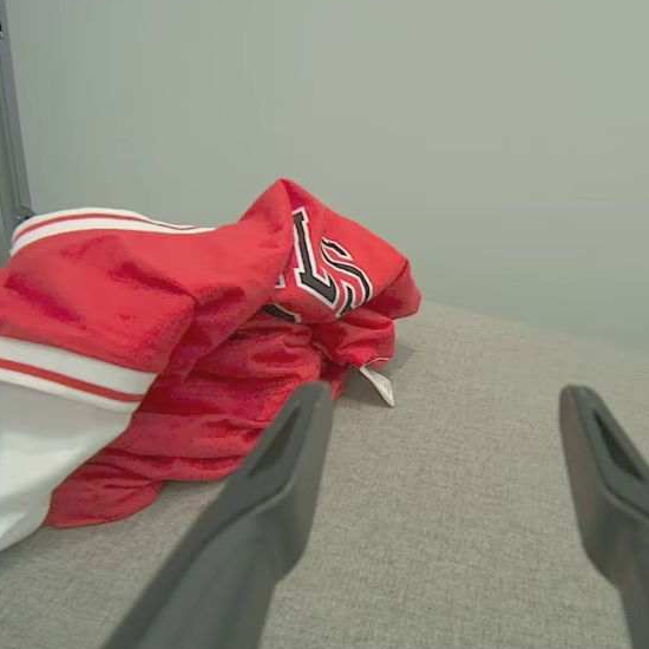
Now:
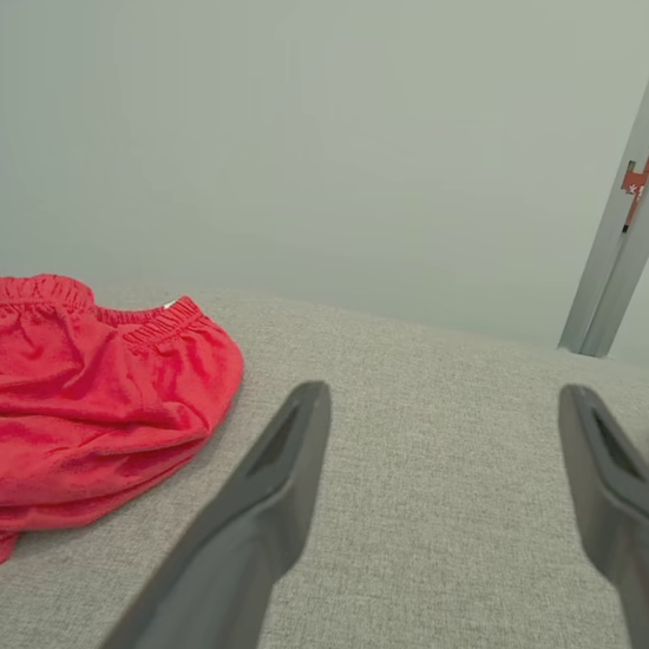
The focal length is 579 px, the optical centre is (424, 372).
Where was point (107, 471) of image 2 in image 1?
[236, 437]
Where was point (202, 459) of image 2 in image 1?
hidden
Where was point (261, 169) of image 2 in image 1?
[369, 172]
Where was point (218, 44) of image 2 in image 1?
[336, 54]
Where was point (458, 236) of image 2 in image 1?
[557, 239]
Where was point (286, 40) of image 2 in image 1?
[399, 49]
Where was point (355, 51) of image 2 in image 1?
[465, 58]
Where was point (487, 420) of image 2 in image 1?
hidden
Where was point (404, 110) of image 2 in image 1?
[509, 114]
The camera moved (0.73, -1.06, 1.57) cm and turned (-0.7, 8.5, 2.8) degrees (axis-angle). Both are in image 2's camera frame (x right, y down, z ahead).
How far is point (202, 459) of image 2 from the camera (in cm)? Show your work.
Match in image 1: hidden, so can't triangulate
Estimated depth ≈ 28.2 cm
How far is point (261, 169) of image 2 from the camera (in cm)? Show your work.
Match in image 1: (369, 172)
Lens distortion: small
Without the rotation = (369, 172) rotated by (0.7, -8.5, -2.8) degrees = (270, 164)
Shift in x = 270 - 261 = 9 px, too small to triangulate
Estimated depth ≈ 70.6 cm
